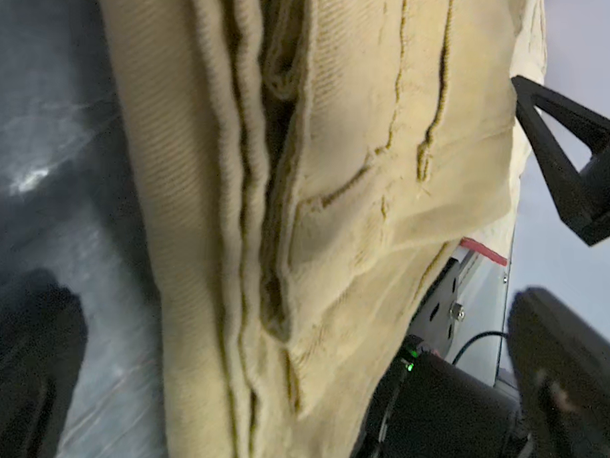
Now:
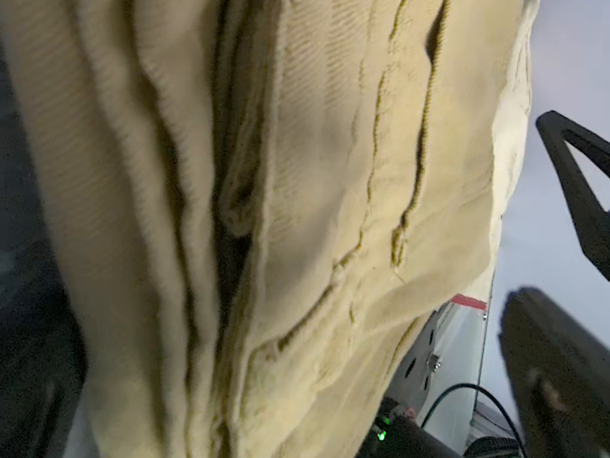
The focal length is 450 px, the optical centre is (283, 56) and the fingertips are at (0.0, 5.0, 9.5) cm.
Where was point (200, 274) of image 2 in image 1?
[254, 111]
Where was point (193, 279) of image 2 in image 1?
[247, 114]
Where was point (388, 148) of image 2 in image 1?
[414, 53]
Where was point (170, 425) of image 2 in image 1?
[227, 258]
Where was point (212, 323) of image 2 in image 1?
[264, 163]
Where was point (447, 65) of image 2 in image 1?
out of view
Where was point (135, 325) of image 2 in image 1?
[197, 153]
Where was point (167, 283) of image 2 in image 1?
[226, 110]
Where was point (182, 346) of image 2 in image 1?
[238, 179]
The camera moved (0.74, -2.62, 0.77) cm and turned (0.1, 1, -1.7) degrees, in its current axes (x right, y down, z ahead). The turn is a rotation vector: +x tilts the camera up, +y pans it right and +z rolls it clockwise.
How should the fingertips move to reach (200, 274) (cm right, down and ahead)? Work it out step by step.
Same point in image 1: (254, 111)
Lens distortion: small
Without the rotation = (254, 111) rotated by (-0.1, -1, 1.7) degrees = (244, 111)
Shift in y = 111 - 274 = -163 px
Pixels from centre = 111 - 56 = 55 px
Depth = (focal length × move down - pixels from centre × move ahead) / shift = (450 × (-2.62) - 55 × 0.77) / (-163) = (-1179 - 42.35) / (-163) = -1221.35 / (-163) = 7.5 cm
Right of the camera ≈ -1.4 cm
Down from the camera ≈ 3.4 cm
Offset = (right, down, depth) - fingertips = (-1.4, 3.4, 7.5) - (0.0, 5.0, 9.5) = (-1.4, -1.6, -2.0) cm
If I closed now, would that point be between the fingertips? no
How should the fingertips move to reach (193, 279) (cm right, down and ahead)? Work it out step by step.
Same point in image 1: (247, 114)
Lens distortion: small
Without the rotation = (247, 114) rotated by (-0.1, -1, 1.7) degrees = (237, 114)
Shift in y = 114 - 279 = -165 px
Pixels from centre = 114 - 56 = 58 px
Depth = (focal length × move down - pixels from centre × move ahead) / shift = (450 × (-2.62) - 58 × 0.77) / (-165) = (-1179 - 44.66) / (-165) = -1223.66 / (-165) = 7.4 cm
Right of the camera ≈ -1.5 cm
Down from the camera ≈ 3.4 cm
Offset = (right, down, depth) - fingertips = (-1.5, 3.4, 7.4) - (0.0, 5.0, 9.5) = (-1.5, -1.6, -2.1) cm
If I closed now, would that point be between the fingertips? no
